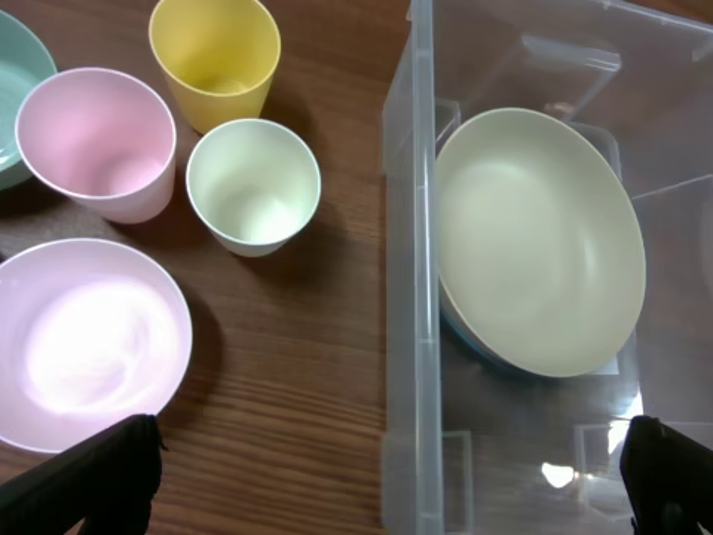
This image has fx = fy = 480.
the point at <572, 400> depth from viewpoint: 39.3 cm.
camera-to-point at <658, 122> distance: 40.4 cm.
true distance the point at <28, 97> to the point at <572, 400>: 42.7 cm.
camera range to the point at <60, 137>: 29.8 cm.
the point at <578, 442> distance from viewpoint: 38.7 cm.
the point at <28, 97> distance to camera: 26.5 cm.
